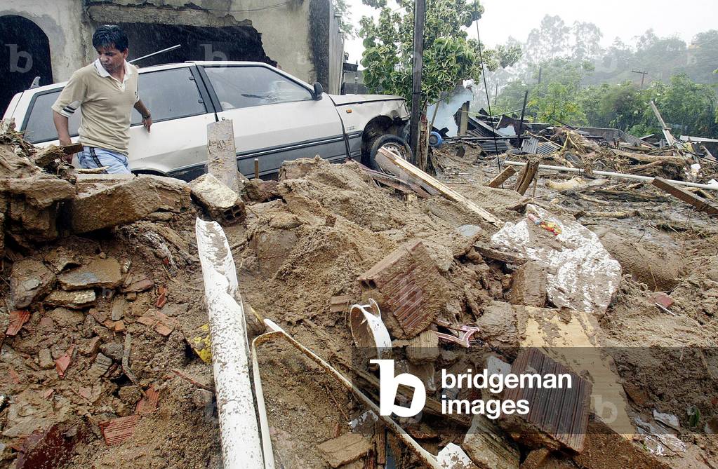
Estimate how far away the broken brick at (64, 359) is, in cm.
217.6
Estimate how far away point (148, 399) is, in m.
2.162
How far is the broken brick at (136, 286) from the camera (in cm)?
262.5
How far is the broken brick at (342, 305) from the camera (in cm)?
256.1
